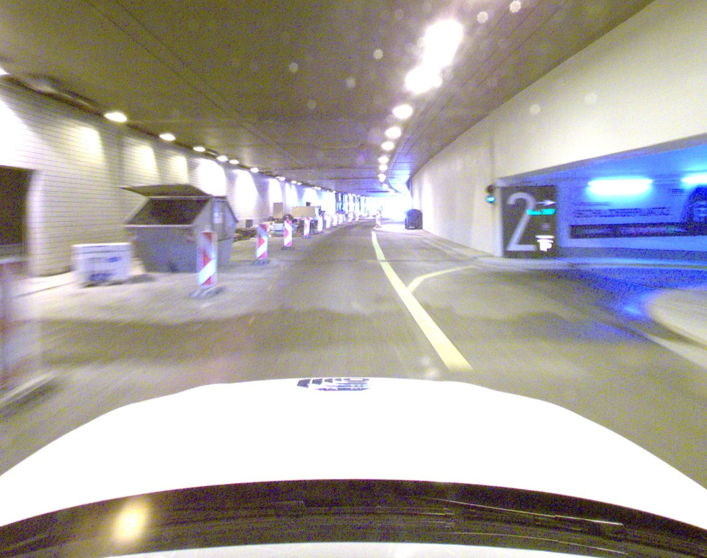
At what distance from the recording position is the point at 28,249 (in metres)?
10.2

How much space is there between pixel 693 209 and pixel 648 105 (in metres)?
8.45

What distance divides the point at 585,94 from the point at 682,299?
3782mm

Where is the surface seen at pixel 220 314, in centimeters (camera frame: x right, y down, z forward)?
(-201, 52, 670)

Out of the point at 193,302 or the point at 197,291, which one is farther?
the point at 197,291

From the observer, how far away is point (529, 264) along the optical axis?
40.4ft

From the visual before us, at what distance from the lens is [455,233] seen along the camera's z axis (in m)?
19.4

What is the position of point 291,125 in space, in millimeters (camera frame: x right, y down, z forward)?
(-2115, -5119, 14327)

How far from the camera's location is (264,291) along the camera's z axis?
8.64m

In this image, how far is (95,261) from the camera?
29.9 feet

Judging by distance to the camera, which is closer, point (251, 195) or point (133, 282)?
point (133, 282)

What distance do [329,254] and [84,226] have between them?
7.73 m

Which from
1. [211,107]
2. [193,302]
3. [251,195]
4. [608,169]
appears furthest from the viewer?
[251,195]

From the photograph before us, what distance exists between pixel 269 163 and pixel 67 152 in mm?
15888

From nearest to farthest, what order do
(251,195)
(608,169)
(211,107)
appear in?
(211,107)
(608,169)
(251,195)

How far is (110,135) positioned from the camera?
12.8 metres

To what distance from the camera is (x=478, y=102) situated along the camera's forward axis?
1176 centimetres

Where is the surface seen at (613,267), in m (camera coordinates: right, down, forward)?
(6.88, -0.37, 12.35)

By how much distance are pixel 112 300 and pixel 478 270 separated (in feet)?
26.9

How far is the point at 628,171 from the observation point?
1296cm

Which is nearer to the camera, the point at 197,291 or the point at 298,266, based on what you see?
the point at 197,291

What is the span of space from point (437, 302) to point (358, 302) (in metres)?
1.32

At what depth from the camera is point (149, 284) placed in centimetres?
932
